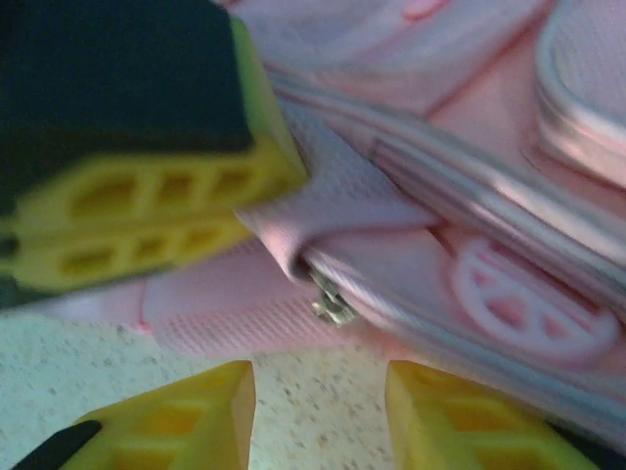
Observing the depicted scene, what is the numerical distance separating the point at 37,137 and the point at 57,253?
0.03 meters

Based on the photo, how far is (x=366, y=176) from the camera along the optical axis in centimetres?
9.6

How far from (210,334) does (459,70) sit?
13.5cm

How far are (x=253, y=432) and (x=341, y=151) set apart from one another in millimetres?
118

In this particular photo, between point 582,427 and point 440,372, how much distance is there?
0.085 ft

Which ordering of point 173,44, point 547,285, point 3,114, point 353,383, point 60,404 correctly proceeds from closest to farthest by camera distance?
1. point 3,114
2. point 173,44
3. point 547,285
4. point 353,383
5. point 60,404

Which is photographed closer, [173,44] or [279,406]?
[173,44]

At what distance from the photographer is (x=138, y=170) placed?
0.06 metres

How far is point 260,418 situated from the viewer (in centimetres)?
15.4

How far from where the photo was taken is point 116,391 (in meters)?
0.17

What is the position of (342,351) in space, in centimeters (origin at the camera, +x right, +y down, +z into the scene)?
(1.2, 4.7, 16.0)

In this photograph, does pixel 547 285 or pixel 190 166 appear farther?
pixel 547 285

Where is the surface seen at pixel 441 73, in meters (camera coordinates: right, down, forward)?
(0.041, -0.053, 0.122)

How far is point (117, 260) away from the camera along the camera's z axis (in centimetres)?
7.7

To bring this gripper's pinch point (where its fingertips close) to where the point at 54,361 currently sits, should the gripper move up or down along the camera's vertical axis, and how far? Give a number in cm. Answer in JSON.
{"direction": "down", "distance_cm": 2.7}

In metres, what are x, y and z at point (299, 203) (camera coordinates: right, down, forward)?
(-0.003, -0.008, 0.088)

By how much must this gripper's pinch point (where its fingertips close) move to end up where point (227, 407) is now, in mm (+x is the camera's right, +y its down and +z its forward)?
(-17, -3, -23)

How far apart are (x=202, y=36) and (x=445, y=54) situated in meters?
0.09

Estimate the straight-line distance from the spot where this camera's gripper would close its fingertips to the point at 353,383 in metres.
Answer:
0.07

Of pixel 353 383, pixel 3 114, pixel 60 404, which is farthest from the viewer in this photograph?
pixel 60 404

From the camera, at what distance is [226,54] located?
6.7cm

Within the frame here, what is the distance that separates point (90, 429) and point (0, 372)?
186 millimetres

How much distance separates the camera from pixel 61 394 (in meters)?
0.18

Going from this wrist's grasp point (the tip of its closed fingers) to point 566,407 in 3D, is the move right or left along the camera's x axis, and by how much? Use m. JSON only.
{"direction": "right", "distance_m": 0.041}

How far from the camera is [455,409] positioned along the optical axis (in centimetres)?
7.1

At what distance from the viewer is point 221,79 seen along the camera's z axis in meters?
0.06

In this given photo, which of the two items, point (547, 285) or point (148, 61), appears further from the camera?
point (547, 285)
